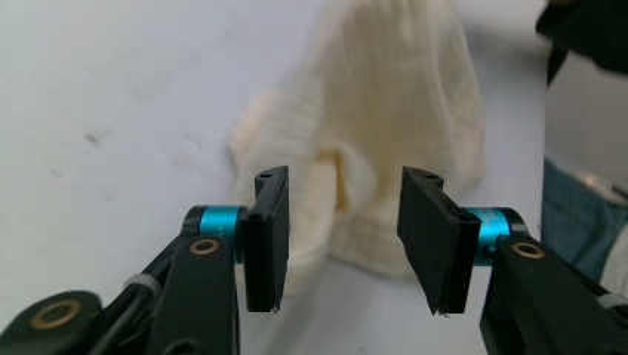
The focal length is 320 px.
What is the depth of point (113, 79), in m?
0.214
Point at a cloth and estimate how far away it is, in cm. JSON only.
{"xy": [342, 126], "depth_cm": 18.5}
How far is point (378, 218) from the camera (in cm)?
16.9
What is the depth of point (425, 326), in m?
0.156
